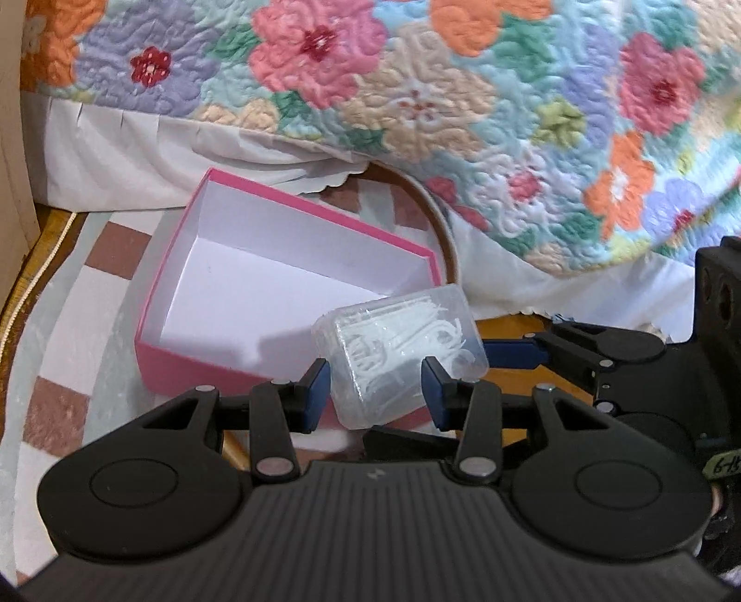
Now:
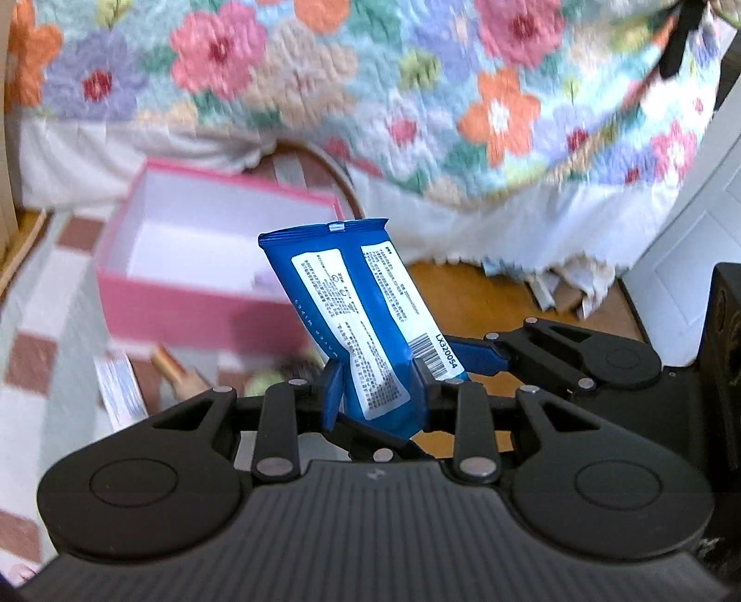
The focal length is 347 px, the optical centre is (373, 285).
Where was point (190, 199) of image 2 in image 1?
[261, 228]
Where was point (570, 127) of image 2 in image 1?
[680, 205]
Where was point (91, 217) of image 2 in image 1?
[133, 228]
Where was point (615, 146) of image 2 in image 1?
[708, 227]
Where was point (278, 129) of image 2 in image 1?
[376, 152]
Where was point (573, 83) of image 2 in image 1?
[687, 156]
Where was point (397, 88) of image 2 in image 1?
[530, 137]
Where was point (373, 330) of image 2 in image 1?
hidden
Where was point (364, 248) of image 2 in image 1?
hidden
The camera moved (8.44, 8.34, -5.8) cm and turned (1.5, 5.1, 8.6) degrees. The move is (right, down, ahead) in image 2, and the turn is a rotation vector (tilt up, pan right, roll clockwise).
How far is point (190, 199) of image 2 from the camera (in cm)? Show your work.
Same point in image 1: (261, 228)
Lens distortion: too large to triangulate
Depth ≈ 41.0 cm
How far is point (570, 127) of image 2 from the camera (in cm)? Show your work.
Same point in image 1: (680, 205)
Lens distortion: too large to triangulate
Depth ≈ 45.8 cm
